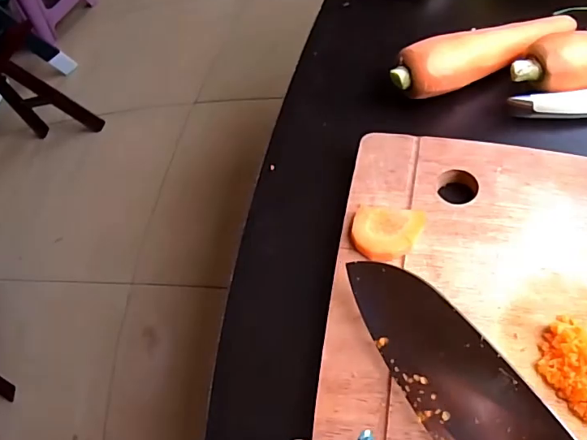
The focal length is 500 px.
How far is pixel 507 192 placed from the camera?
1.064 ft

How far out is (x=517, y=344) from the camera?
10.64 inches

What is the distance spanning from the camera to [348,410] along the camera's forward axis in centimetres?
27.6

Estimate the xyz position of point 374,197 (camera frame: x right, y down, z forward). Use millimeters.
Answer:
(56, -16, 344)

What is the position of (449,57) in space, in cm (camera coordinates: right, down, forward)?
(11.1, -13.1, 36.5)

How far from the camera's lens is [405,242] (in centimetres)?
31.3

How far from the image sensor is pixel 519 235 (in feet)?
1.003

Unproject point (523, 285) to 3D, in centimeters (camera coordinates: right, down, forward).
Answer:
(14.3, 3.9, 28.6)

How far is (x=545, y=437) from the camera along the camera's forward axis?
205 millimetres

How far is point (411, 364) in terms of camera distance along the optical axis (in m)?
0.262

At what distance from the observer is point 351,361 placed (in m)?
0.290

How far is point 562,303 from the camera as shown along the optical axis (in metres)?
0.276
